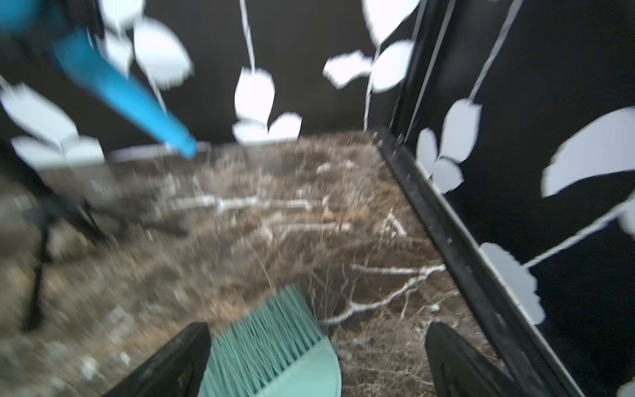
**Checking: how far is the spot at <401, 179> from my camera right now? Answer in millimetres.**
398 millimetres

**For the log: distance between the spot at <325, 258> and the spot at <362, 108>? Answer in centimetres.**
33.0 centimetres

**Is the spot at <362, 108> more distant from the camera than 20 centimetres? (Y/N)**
Y

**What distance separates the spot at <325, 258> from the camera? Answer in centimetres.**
28.6 centimetres

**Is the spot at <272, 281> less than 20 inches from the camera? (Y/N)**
Y

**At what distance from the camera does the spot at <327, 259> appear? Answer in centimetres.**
28.5 centimetres

